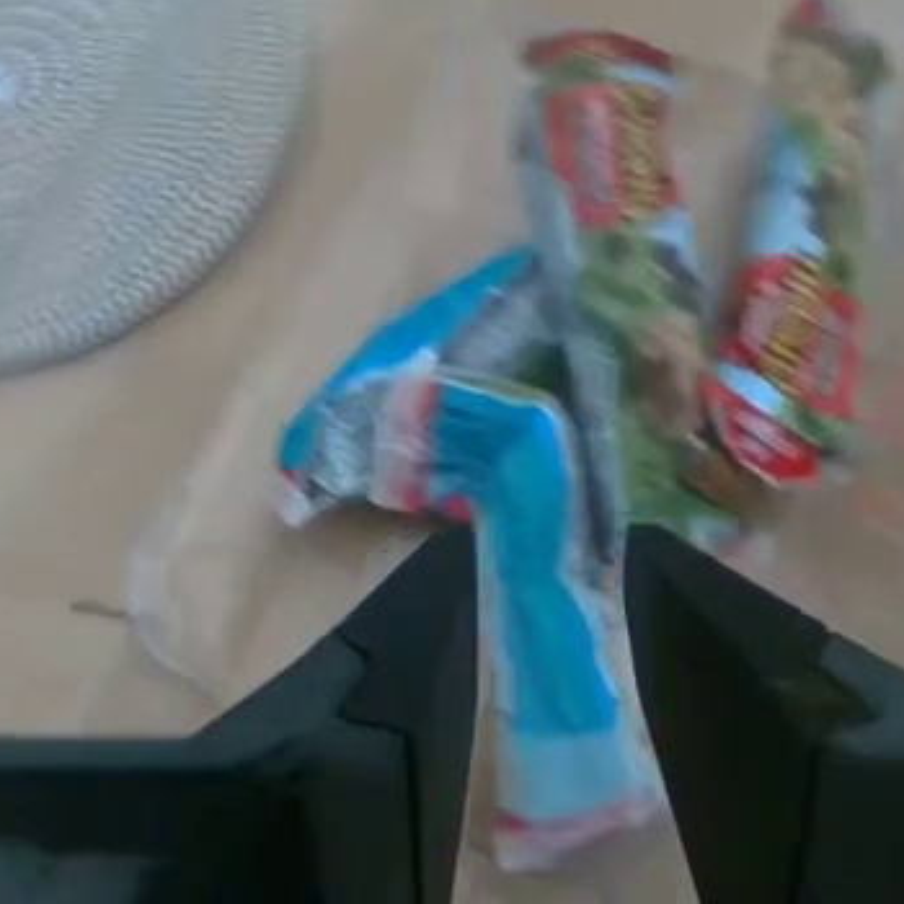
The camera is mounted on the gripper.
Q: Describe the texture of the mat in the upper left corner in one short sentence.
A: It has a woven, ridged texture arranged in concentric rings.
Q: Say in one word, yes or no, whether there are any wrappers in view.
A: Yes
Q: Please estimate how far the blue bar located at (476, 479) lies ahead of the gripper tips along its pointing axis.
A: In the pointing direction, the distance still to close between the jaws and the blue bar located at (476, 479) is 3.0 inches.
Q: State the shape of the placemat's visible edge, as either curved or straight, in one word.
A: Curved
